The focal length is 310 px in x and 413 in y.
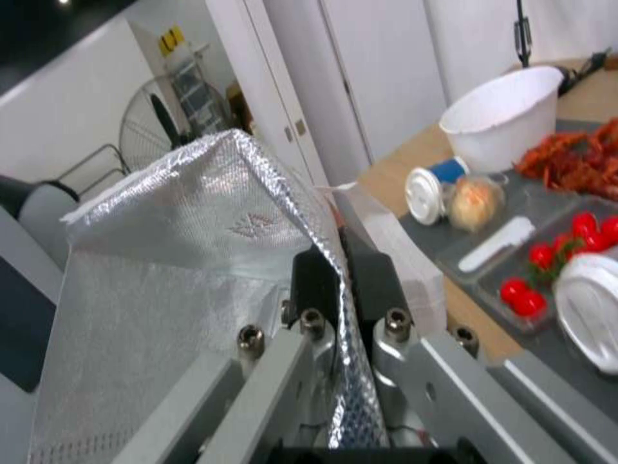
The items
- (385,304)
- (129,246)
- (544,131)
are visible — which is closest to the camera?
(385,304)

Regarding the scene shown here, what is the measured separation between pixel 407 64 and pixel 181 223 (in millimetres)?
1377

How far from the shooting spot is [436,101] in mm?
1391

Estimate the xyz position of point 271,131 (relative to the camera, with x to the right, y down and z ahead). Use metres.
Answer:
(-0.157, -0.305, 1.245)

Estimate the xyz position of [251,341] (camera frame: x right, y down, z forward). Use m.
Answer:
(-0.018, 0.025, 0.094)

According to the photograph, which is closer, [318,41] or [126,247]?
[126,247]

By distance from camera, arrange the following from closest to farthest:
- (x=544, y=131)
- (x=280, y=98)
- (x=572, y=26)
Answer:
1. (x=544, y=131)
2. (x=572, y=26)
3. (x=280, y=98)

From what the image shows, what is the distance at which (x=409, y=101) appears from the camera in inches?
54.45

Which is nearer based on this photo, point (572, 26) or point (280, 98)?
point (572, 26)

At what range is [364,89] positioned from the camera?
1358mm

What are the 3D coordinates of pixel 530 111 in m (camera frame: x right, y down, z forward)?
(0.396, -0.165, 0.556)

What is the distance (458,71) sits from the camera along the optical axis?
1.29 metres

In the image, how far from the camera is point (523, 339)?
368mm

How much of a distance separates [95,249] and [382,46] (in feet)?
4.42

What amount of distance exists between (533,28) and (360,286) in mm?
1117

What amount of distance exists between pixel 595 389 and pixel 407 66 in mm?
1241

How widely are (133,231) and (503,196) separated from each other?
571 millimetres

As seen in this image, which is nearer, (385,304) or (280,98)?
(385,304)

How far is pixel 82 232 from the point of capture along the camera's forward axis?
179 mm

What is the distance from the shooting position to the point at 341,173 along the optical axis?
1497 mm

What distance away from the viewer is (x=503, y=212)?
531 mm

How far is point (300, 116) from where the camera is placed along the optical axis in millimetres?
1233

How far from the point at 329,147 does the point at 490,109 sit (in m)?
0.82
